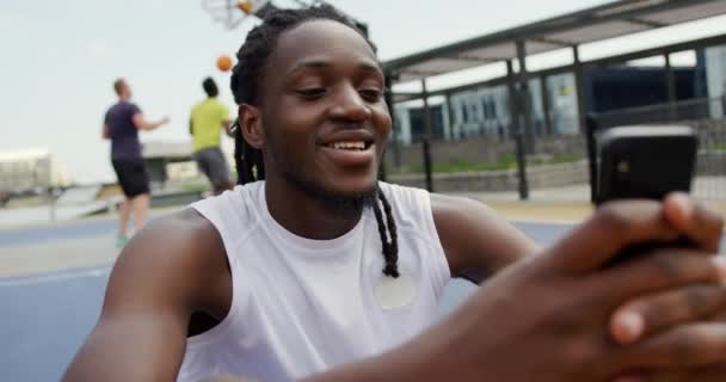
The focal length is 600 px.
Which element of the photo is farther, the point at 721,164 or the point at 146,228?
the point at 721,164

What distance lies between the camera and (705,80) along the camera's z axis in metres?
16.6

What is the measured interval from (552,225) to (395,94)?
13153 millimetres

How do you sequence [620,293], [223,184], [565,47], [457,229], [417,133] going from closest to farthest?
[620,293] → [457,229] → [223,184] → [565,47] → [417,133]

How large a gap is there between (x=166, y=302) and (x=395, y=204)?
2.08ft

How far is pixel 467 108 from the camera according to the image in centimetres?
2164

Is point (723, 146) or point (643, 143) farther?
point (723, 146)

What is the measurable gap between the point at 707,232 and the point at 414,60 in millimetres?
14136

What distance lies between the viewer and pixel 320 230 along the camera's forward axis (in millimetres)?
1375

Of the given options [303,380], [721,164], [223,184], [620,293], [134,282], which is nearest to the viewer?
[620,293]

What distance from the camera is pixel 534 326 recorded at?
57 cm

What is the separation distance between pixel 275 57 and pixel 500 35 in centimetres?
1215

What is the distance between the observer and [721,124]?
29.5 feet

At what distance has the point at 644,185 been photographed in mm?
569

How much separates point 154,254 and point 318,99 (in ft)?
1.54

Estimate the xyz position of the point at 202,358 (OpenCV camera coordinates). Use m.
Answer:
(-0.35, 0.37, 1.32)

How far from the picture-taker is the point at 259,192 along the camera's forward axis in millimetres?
1487

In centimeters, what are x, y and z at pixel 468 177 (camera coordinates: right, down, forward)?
(211, -27, 1191)

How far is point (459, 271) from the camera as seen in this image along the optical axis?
149cm

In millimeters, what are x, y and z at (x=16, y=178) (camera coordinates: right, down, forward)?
(-31791, -1149, 54750)

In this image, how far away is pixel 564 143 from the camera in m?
16.3

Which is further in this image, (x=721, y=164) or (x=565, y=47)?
(x=565, y=47)

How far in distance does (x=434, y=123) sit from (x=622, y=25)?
10.3 m
